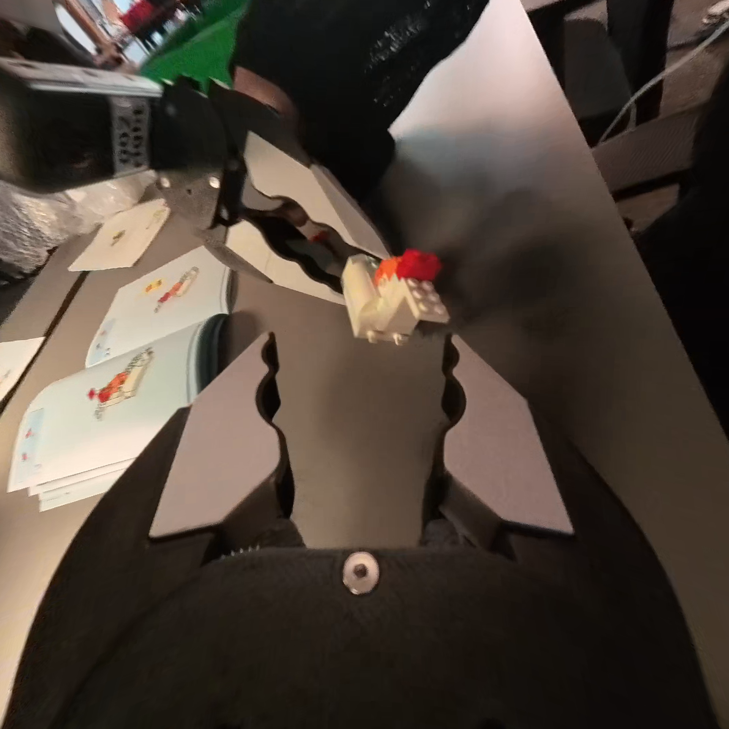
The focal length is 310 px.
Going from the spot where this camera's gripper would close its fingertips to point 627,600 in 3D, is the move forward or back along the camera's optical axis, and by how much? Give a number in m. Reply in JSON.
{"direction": "back", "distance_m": 0.102}

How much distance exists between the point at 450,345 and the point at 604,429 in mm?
75

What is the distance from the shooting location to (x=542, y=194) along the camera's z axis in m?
0.197

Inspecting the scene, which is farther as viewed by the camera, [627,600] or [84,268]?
[84,268]

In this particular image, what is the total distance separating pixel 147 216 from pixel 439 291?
0.463 m

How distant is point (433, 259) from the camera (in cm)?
14.3

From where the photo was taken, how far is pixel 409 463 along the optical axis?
15.3cm

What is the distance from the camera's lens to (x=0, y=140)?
0.117 meters

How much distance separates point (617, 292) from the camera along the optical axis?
0.152 meters

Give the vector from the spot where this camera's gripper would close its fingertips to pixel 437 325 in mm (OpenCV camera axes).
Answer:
(43, -8, 30)

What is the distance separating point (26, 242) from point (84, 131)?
0.526 m

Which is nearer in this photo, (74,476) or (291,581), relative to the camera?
(291,581)

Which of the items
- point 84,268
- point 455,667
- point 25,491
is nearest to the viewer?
point 455,667

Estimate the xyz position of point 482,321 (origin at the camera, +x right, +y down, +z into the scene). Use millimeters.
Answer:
(67, -25, 173)

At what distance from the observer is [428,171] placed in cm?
25.0

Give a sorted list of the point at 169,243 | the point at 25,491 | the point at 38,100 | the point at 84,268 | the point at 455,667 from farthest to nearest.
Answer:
the point at 84,268, the point at 169,243, the point at 25,491, the point at 38,100, the point at 455,667

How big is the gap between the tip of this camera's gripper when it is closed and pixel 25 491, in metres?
0.327

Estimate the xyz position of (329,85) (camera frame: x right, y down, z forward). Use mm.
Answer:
(-25, -196, 215)

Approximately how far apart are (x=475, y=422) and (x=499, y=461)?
0.044 feet

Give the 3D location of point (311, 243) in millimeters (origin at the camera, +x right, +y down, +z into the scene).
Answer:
(-39, -89, 225)

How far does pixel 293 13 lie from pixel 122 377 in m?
0.274

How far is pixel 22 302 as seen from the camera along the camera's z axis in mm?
477

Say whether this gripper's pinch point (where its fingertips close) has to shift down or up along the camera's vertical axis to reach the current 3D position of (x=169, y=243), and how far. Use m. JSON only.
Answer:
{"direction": "up", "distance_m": 0.134}

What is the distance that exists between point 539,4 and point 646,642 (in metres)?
0.730

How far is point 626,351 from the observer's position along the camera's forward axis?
0.139 metres

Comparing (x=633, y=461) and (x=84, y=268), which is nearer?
(x=633, y=461)

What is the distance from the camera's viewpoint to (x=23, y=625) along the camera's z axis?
195mm
